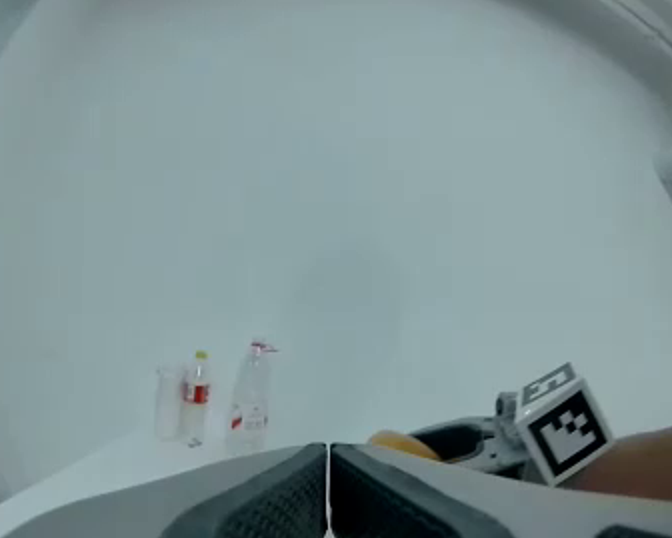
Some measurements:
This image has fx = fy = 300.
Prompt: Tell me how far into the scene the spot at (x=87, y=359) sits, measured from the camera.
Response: approximately 0.705 metres

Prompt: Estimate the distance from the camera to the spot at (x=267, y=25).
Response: approximately 1.008 metres

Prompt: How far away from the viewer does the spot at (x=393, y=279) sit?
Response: approximately 0.827 metres

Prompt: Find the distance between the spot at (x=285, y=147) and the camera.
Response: approximately 0.888 metres

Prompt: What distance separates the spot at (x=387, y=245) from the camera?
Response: approximately 0.846 metres

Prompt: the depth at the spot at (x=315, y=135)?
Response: approximately 0.904 metres

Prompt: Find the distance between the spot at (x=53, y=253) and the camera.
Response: approximately 0.761 metres

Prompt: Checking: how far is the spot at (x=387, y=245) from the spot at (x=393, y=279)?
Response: approximately 0.098 metres

